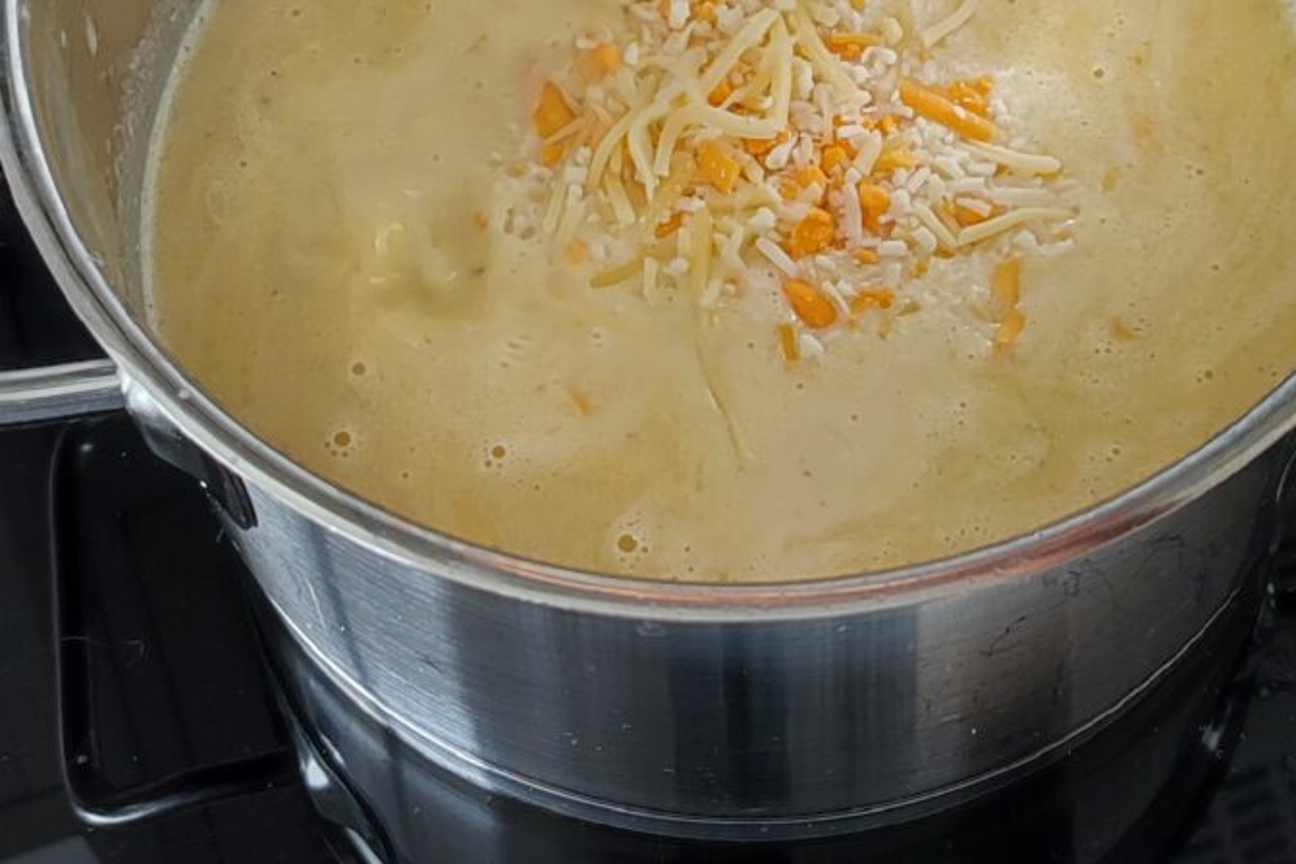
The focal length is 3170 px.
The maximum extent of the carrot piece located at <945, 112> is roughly two centimetres.
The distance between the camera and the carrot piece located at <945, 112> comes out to fifty-five centimetres.
